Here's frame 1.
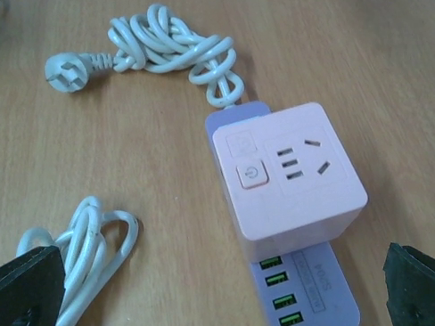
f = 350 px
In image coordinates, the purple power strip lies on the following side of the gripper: right.
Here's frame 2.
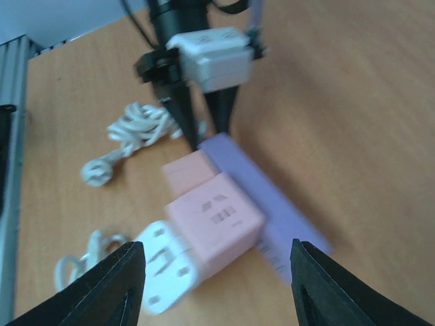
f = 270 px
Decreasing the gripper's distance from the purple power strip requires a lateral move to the right.
